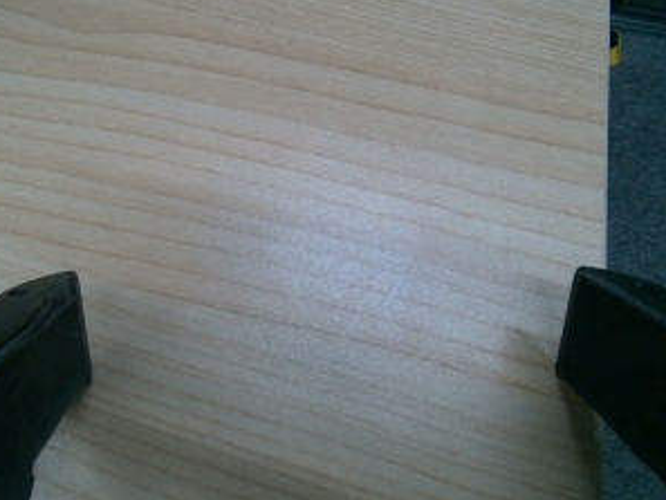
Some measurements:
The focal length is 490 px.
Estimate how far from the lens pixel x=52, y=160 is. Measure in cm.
12 cm.
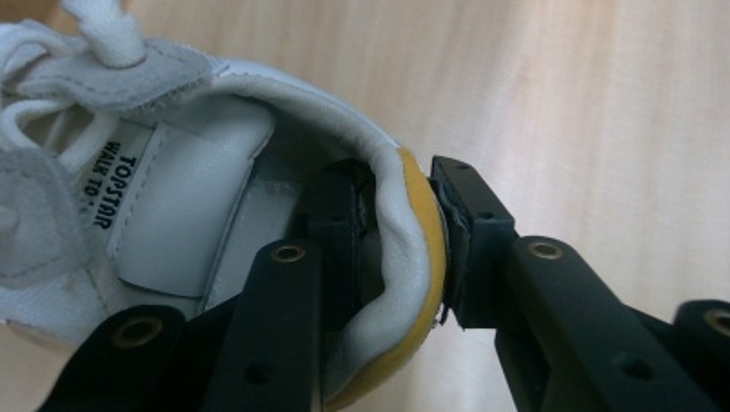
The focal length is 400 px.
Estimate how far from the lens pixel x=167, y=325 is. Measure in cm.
6 cm.
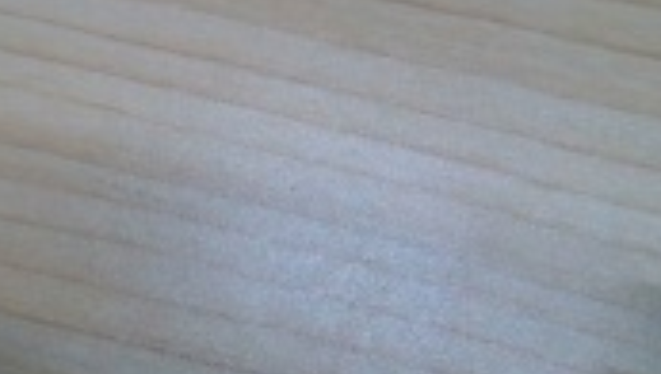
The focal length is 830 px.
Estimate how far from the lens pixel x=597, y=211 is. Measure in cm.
12 cm.
